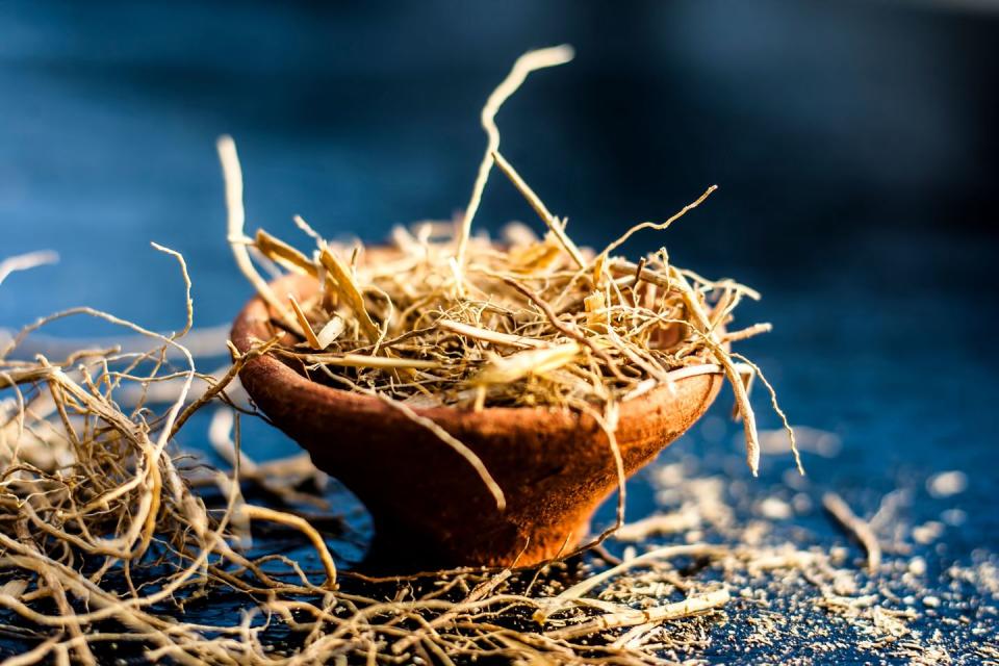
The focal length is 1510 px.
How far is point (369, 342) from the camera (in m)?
0.247
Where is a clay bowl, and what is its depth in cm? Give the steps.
Position in the image: (440, 480)
Edge pixels: (257, 405), (615, 484)
Apparent span = √((615 - 257)² + (484 - 405)²) = 367 px
Actual span ≈ 5.6 cm
Depth = focal length · actual span / apparent span = 1510 · 5.6 / 367 = 23.0 cm
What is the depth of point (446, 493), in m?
0.230
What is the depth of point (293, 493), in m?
0.298
